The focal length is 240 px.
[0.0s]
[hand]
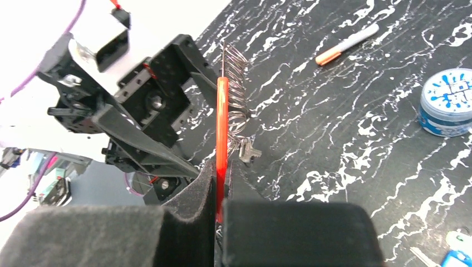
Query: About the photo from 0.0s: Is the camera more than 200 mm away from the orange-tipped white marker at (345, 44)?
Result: Yes
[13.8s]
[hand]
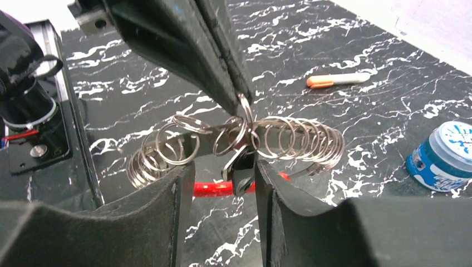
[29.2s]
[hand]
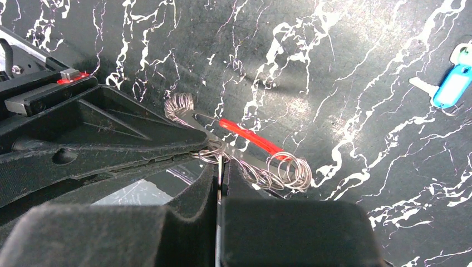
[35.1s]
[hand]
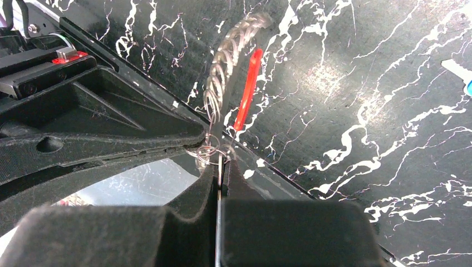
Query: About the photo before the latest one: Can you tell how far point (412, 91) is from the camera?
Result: 276 mm
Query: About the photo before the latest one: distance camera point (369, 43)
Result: 268 mm
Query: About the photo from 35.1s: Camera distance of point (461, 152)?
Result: 266 mm
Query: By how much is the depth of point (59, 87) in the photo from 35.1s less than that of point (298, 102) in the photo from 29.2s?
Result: 191 mm
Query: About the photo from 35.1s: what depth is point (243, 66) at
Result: 312 mm
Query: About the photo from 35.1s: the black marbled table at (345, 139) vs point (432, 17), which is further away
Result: The black marbled table at (345, 139)
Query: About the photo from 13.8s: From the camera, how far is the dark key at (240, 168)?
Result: 143 mm
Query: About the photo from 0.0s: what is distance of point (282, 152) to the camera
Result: 449 mm
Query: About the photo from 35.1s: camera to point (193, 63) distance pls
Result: 340 mm
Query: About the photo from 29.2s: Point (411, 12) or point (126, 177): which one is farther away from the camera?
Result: Point (411, 12)
